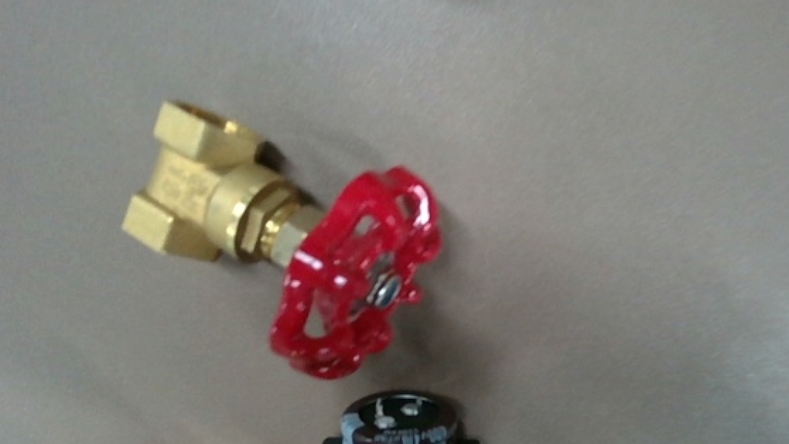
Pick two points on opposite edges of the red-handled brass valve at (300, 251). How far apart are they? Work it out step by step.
Real size ~ 7.3 cm
Endpoints: (133, 197), (419, 291)
Size in pixels = sqrt((419 - 133)**2 + (291 - 197)**2) = 301 px
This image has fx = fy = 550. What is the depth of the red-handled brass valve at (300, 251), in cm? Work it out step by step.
Depth = focal length * real size / size in pixels = 550 * 7.3 / 301 = 13.3 cm
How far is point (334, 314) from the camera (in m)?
0.110
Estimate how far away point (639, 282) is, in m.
0.145
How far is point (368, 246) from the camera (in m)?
0.107
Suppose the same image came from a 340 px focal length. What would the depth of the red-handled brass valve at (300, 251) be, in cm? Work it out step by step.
Depth = focal length * real size / size in pixels = 340 * 7.3 / 301 = 8.2 cm
